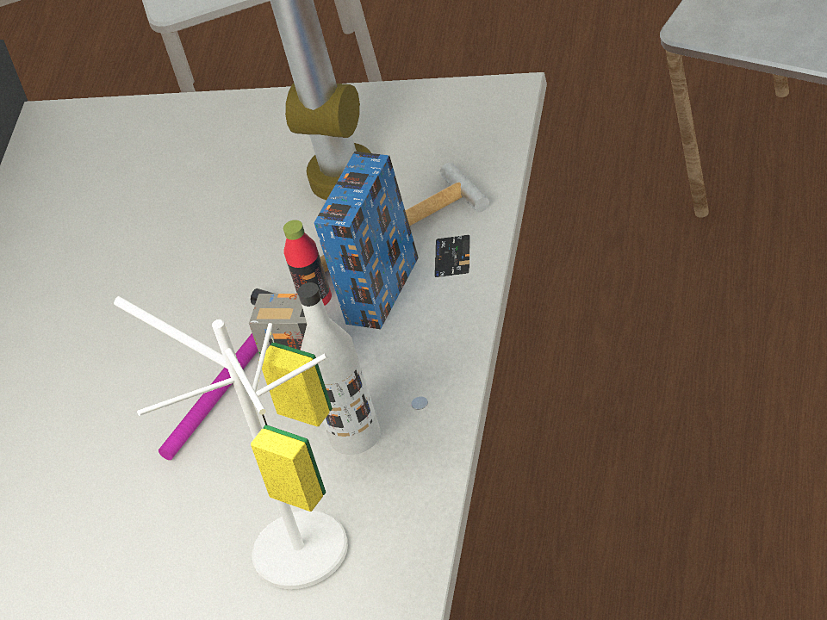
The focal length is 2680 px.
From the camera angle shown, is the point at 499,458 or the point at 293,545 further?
the point at 499,458

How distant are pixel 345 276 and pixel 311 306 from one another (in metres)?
0.296

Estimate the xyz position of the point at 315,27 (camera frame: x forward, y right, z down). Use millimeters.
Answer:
(4088, -149, -431)

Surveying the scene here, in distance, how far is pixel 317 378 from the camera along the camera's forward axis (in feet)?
11.927

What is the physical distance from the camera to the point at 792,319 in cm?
509.7

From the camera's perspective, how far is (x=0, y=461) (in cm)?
402.5

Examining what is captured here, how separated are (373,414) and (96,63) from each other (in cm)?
245.5

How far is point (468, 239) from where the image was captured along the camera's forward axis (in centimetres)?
415.8

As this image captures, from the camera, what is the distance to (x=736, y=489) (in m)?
4.826

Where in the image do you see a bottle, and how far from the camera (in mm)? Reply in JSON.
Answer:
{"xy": [304, 259], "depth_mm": 4047}

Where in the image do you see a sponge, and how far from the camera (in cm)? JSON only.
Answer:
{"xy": [288, 468], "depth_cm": 336.5}

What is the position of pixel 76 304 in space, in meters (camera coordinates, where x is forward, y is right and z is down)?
(4.240, -0.534, -0.009)

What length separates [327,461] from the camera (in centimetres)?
388.6

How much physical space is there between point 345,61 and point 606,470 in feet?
4.645

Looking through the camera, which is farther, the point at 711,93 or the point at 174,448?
the point at 711,93

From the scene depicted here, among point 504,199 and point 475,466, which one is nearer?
point 475,466

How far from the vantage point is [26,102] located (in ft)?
15.220

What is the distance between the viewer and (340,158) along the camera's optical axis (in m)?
4.251

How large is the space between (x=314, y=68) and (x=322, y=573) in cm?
84.5
